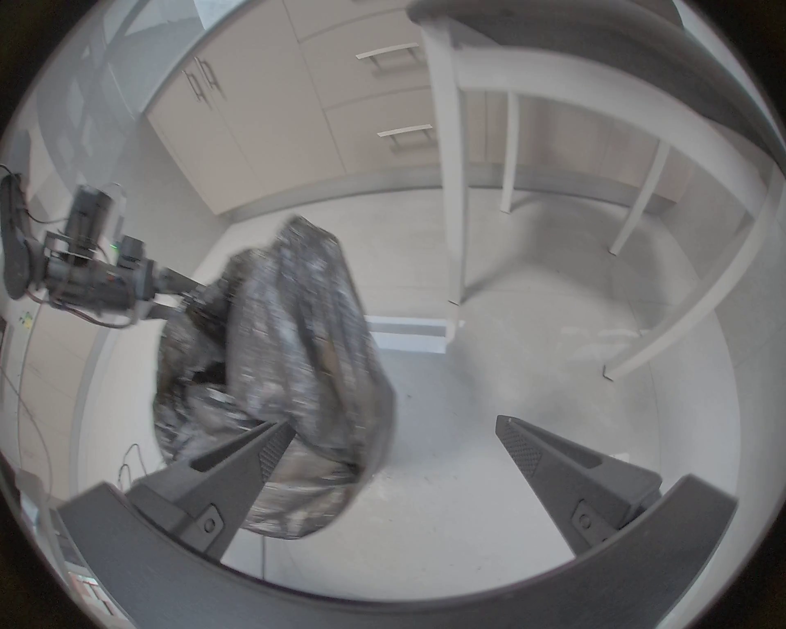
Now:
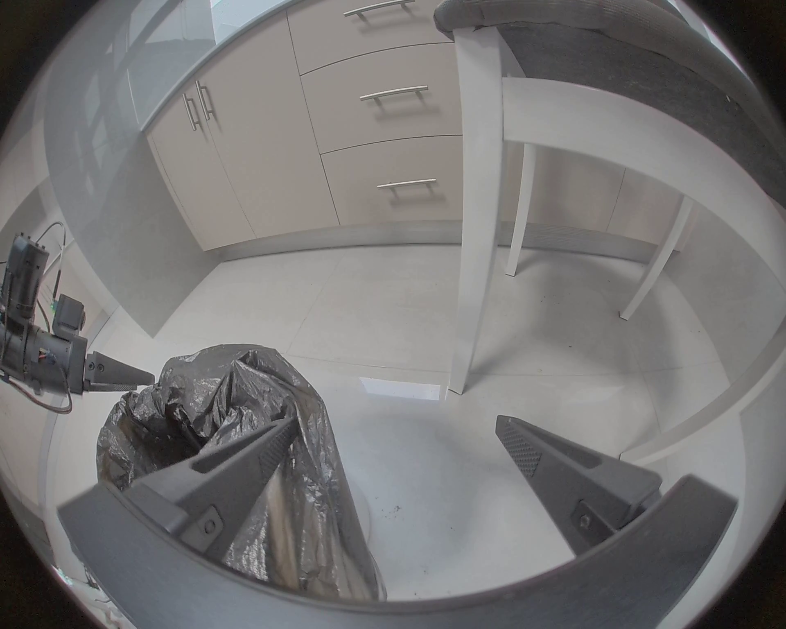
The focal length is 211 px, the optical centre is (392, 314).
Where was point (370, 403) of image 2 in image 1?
[382, 316]
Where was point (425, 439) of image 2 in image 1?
[429, 340]
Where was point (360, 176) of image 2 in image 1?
[362, 127]
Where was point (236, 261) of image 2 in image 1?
[247, 220]
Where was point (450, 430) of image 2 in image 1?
[450, 333]
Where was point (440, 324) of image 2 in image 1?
[440, 251]
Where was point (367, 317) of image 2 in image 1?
[376, 250]
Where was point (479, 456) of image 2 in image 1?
[475, 353]
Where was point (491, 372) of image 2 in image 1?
[485, 288]
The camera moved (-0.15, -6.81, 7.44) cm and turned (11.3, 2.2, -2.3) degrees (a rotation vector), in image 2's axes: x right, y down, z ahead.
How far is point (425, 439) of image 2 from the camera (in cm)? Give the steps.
Same point in image 1: (429, 340)
Lens distortion: too large to triangulate
Estimated depth: about 29.6 cm
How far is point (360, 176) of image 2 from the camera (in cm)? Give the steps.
Same point in image 1: (362, 127)
Lens distortion: too large to triangulate
Estimated depth: about 50.9 cm
